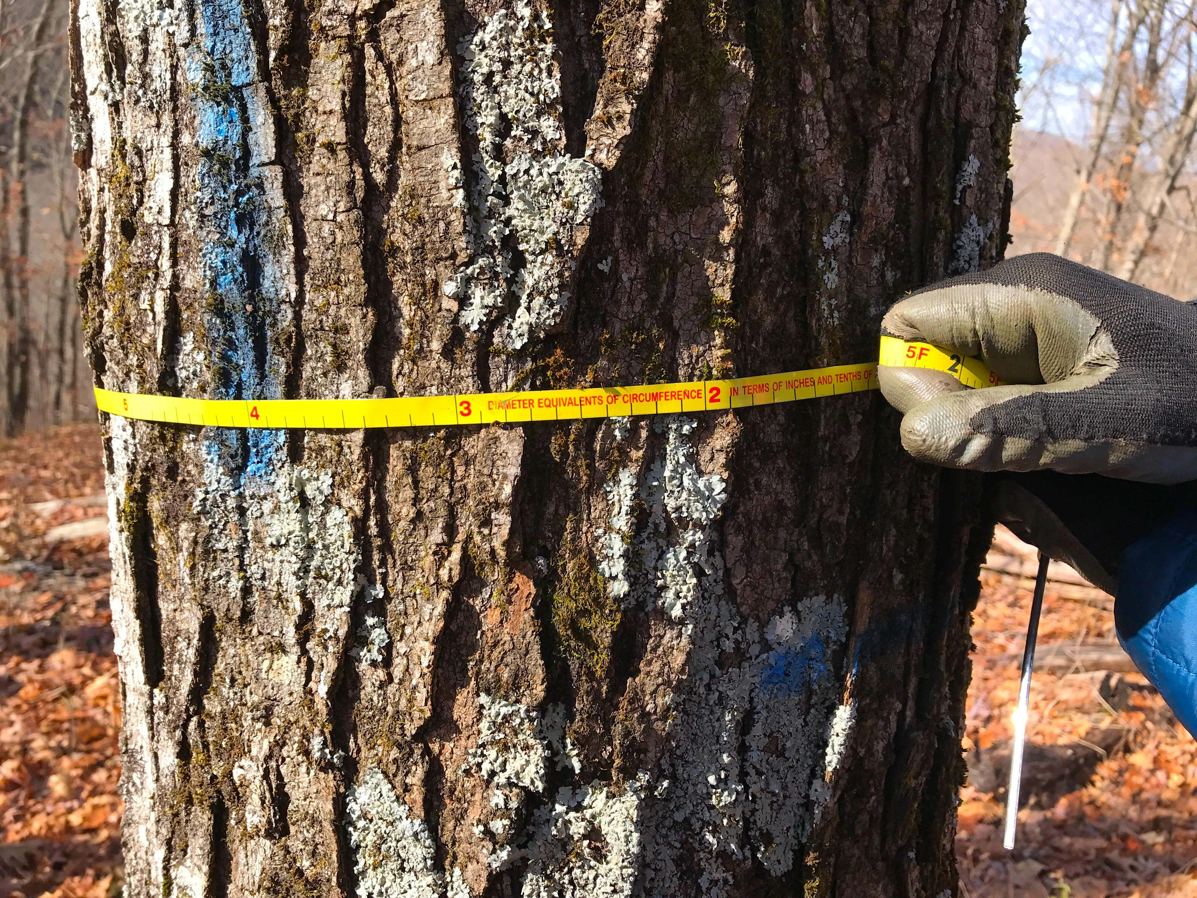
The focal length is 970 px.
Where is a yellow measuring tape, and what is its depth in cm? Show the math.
Position in the image: (541, 401)
Edges: (103, 408), (986, 372)
Apparent size = √((986 - 103)² + (408 - 372)²) = 884 px
Actual size ≈ 27.9 cm
Depth = focal length × actual size / apparent size = 970 × 27.9 / 884 = 30.6 cm
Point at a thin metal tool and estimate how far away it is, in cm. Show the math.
Position in the image: (1024, 703)
Edges: (1007, 849), (1040, 552)
Apparent size = √((1040 - 1007)² + (849 - 552)²) = 299 px
Actual size ≈ 11.1 cm
Depth = focal length × actual size / apparent size = 970 × 11.1 / 299 = 36.0 cm
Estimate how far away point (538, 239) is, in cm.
28.9
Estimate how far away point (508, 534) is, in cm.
30.2
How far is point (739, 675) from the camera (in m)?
0.323
